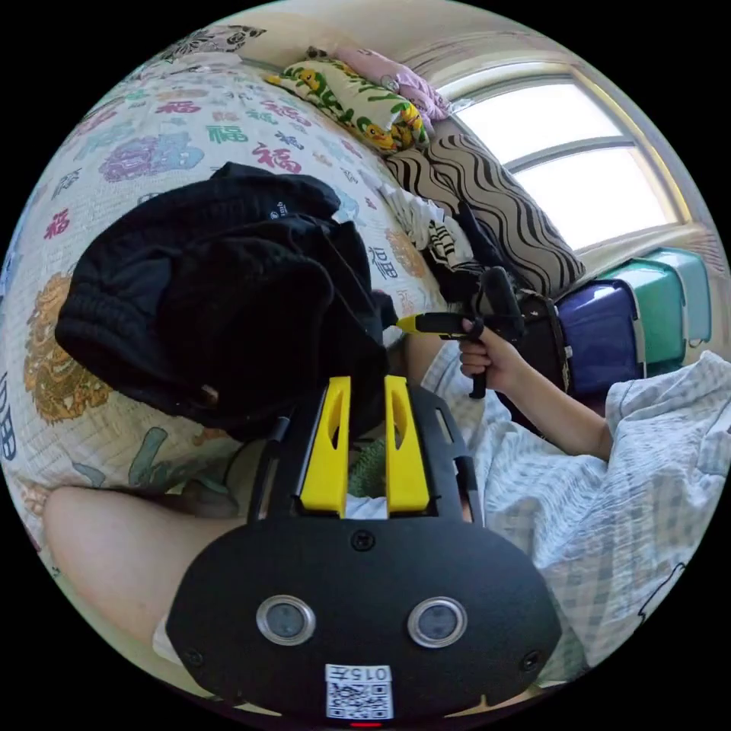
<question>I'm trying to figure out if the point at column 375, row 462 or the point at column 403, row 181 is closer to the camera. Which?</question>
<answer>the point at column 375, row 462</answer>
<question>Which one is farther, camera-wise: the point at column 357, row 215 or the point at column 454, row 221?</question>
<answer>the point at column 454, row 221</answer>
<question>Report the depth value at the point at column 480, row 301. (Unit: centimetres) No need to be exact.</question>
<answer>~101 centimeters</answer>
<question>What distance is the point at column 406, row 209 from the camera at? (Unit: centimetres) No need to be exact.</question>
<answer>~65 centimeters</answer>
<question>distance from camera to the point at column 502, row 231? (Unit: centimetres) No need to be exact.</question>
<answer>~86 centimeters</answer>
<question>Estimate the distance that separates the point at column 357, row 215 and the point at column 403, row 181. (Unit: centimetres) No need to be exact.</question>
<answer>~86 centimeters</answer>
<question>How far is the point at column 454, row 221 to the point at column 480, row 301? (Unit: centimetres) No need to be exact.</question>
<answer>~49 centimeters</answer>
